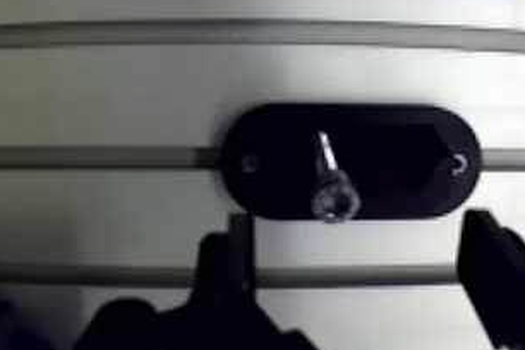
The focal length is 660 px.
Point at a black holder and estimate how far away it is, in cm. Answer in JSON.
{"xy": [422, 162], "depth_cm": 25.0}
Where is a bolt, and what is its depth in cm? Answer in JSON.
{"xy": [331, 181], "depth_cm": 21.0}
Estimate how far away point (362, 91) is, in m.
0.257
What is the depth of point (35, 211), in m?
0.264
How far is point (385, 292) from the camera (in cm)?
27.3
